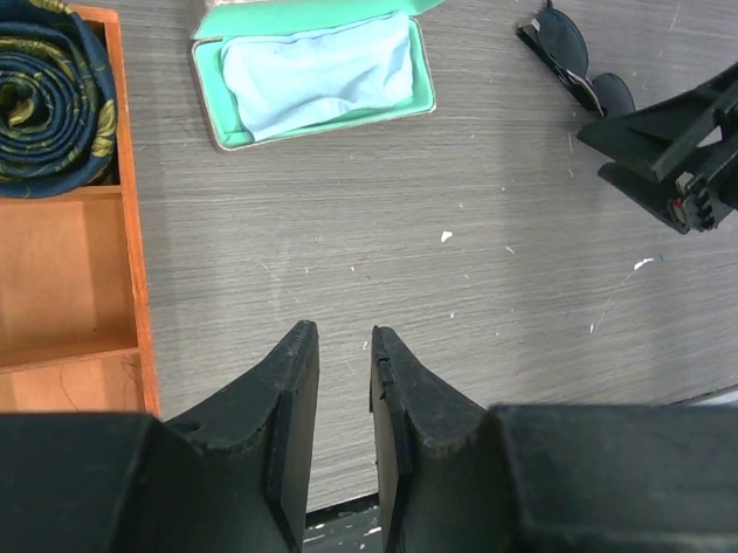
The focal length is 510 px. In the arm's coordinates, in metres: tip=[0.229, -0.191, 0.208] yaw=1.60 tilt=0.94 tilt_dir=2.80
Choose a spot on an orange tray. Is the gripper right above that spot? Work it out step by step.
Orange tray: at (131, 226)
Going straight down, the gripper lands at: (215, 297)
Gap right in the image ≈ -0.051 m
Gap up in the image ≈ 0.042 m
Image right, in the arm's axes = (cos(yaw), sin(yaw)) = (cos(1.60), sin(1.60)) = (-0.029, 1.000)
Image up, in the arm's axes = (-sin(yaw), cos(yaw)) = (-1.000, -0.029)
Move = gap right × image right + gap up × image up = -0.051 × (-0.029, 1.000) + 0.042 × (-1.000, -0.029) = (-0.041, -0.052) m
Goal = tip + move = (0.229, -0.191) + (-0.041, -0.052) = (0.188, -0.243) m
Distance to move = √((-0.041)² + (-0.052)²) = 0.066 m
Lined up (within 0.02 m)? 0.066 ≥ 0.02, so no
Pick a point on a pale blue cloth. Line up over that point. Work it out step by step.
Pale blue cloth: at (323, 74)
Going straight down, the gripper lands at: (215, 297)
Gap right in the image ≈ 0.068 m
Gap up in the image ≈ 0.148 m
Image right, in the arm's axes = (cos(yaw), sin(yaw)) = (cos(1.60), sin(1.60)) = (-0.029, 1.000)
Image up, in the arm's axes = (-sin(yaw), cos(yaw)) = (-1.000, -0.029)
Move = gap right × image right + gap up × image up = 0.068 × (-0.029, 1.000) + 0.148 × (-1.000, -0.029) = (-0.150, 0.064) m
Goal = tip + move = (0.229, -0.191) + (-0.150, 0.064) = (0.079, -0.127) m
Distance to move = √((-0.150)² + 0.064²) = 0.163 m
Lined up before the move (within 0.02 m)? 0.163 ≥ 0.02, so no
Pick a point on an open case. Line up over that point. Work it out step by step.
Open case: at (311, 15)
Going straight down, the gripper lands at: (215, 297)
Gap right in the image ≈ 0.045 m
Gap up in the image ≈ 0.164 m
Image right, in the arm's axes = (cos(yaw), sin(yaw)) = (cos(1.60), sin(1.60)) = (-0.029, 1.000)
Image up, in the arm's axes = (-sin(yaw), cos(yaw)) = (-1.000, -0.029)
Move = gap right × image right + gap up × image up = 0.045 × (-0.029, 1.000) + 0.164 × (-1.000, -0.029) = (-0.165, 0.040) m
Goal = tip + move = (0.229, -0.191) + (-0.165, 0.040) = (0.064, -0.151) m
Distance to move = √((-0.165)² + 0.040²) = 0.170 m
Lined up before the move (within 0.02 m)? 0.170 ≥ 0.02, so no
